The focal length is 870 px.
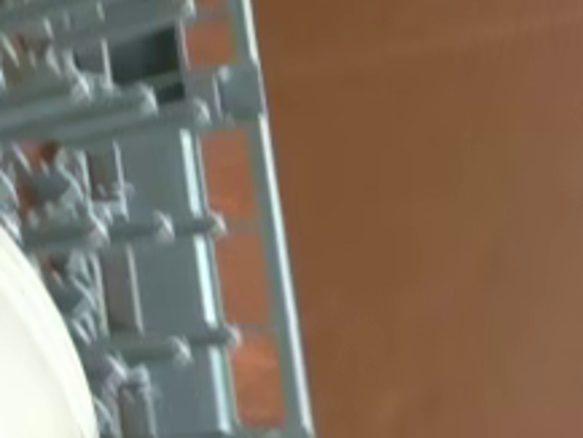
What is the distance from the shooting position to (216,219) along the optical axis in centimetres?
44.4

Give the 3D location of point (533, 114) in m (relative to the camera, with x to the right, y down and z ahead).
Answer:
(0.167, -0.076, 0.677)

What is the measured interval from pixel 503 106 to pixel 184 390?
0.356m

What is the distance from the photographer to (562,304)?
660mm

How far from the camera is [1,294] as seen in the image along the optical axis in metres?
0.094

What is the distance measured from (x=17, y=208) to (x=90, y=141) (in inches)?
2.65

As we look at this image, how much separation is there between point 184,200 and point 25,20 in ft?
0.402

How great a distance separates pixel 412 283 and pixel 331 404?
0.112 m

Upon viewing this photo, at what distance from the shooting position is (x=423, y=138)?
699 mm

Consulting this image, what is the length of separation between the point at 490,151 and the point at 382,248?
0.105 m

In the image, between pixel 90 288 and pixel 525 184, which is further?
pixel 525 184

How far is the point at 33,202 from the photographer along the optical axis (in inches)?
15.50

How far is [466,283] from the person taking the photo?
26.83 inches

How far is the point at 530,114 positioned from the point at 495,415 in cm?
21.7

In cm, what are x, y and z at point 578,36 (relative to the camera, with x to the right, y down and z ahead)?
(19.7, -13.0, 67.1)

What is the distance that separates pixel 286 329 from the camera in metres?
0.439

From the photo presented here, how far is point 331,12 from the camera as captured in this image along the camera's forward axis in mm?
727

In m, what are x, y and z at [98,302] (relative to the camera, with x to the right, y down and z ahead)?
(-0.096, 0.041, 0.423)

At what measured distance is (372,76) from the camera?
71.4 centimetres
